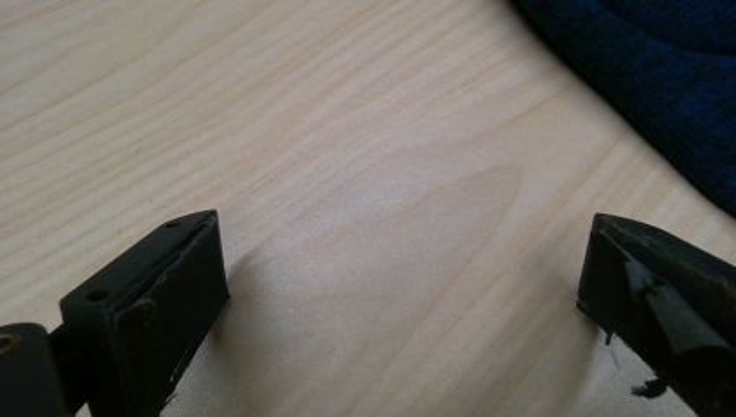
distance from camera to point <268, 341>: 4 in.
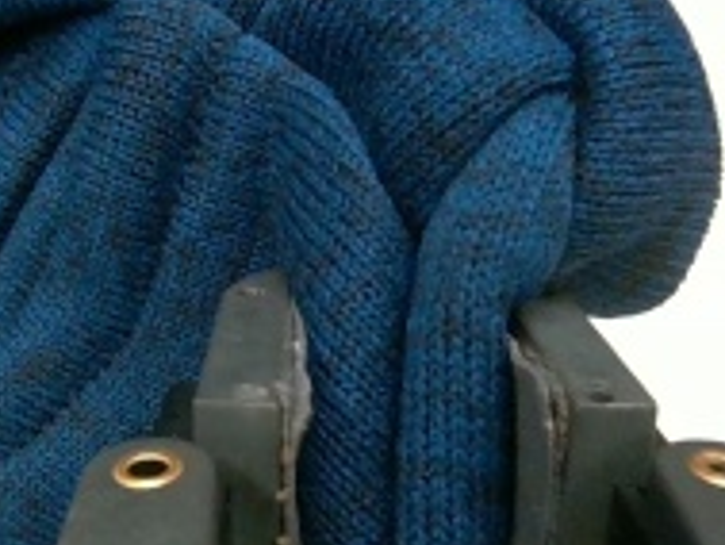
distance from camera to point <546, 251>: 3 in.
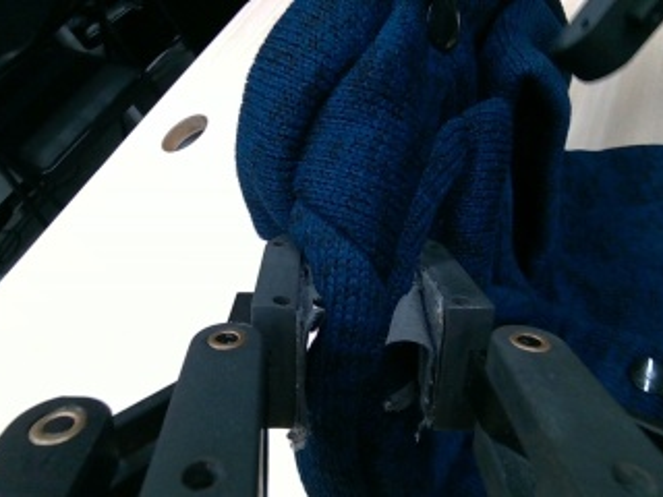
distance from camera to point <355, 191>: 3 in.
